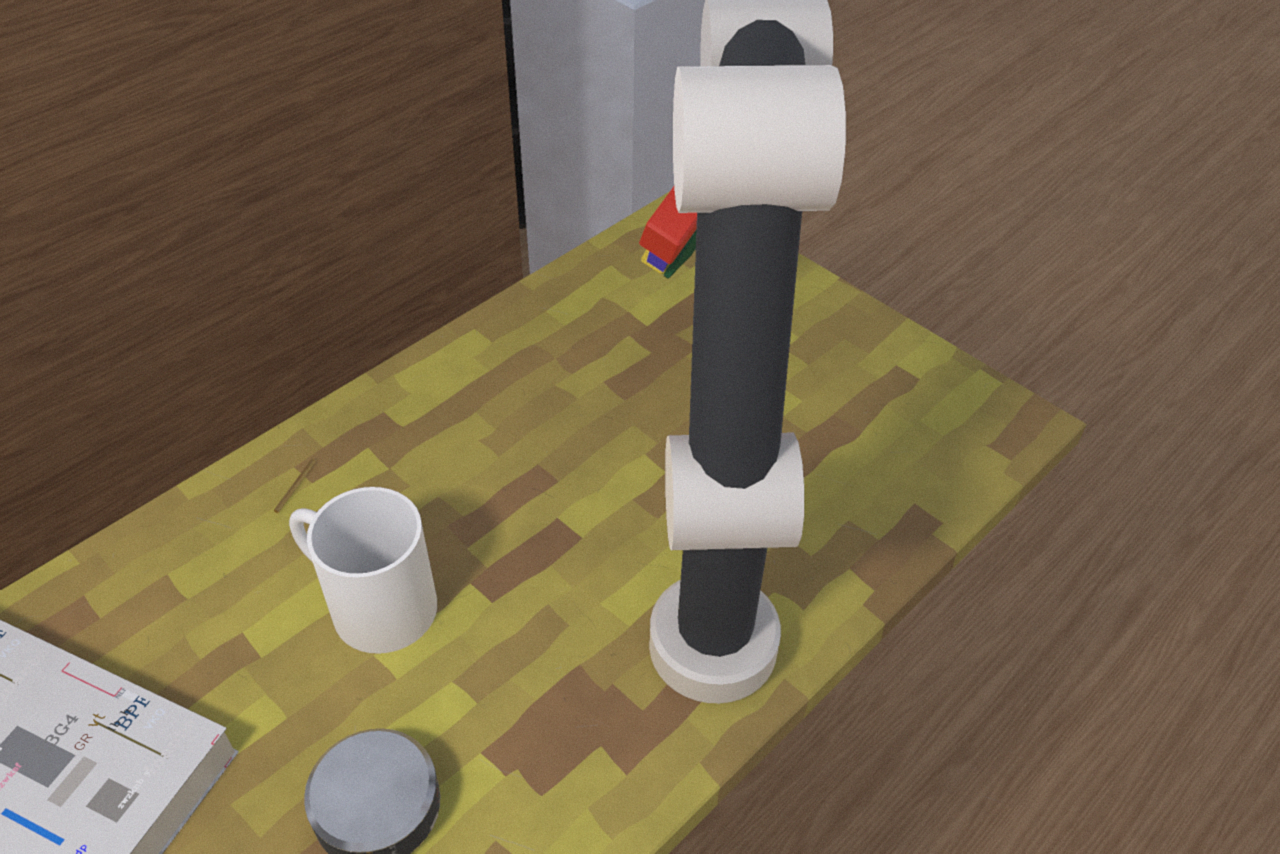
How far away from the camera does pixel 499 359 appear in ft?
3.49

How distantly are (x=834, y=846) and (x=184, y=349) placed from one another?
3.529 ft

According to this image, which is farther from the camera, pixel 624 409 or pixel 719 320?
pixel 624 409

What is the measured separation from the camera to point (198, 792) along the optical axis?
0.77 meters

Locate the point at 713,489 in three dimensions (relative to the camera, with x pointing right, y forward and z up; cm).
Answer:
(4.4, 68.3, -3.7)

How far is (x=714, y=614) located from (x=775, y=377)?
20.3cm

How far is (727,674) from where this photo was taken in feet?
2.64

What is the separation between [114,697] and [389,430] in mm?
317

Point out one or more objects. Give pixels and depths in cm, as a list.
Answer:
- mug [366, 546]: 87.6 cm

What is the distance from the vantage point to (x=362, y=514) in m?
0.85

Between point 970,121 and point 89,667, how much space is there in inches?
99.48

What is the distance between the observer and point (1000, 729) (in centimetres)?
171.2

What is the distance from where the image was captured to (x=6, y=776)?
0.74 m

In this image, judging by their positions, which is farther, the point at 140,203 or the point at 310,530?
the point at 140,203

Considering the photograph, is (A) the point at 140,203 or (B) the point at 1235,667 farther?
(B) the point at 1235,667

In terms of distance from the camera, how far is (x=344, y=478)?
965 millimetres

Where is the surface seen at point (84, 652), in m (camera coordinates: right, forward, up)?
(-0.413, 0.848, -0.168)

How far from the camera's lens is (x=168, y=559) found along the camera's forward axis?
0.91 meters
